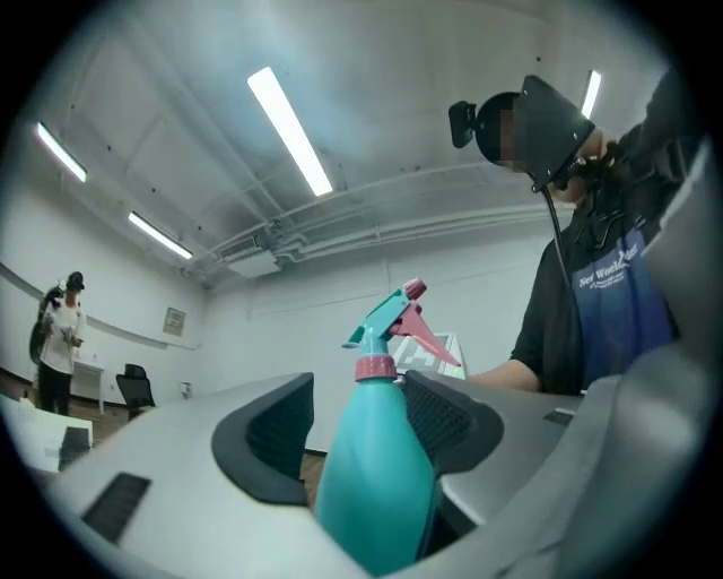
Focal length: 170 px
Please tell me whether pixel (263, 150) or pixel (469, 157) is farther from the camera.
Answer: pixel (469, 157)
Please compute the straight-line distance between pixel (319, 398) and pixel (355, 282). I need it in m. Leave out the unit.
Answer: 1.9
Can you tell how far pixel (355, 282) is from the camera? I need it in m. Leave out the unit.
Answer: 2.8
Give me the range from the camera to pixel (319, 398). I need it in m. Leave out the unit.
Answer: 2.2
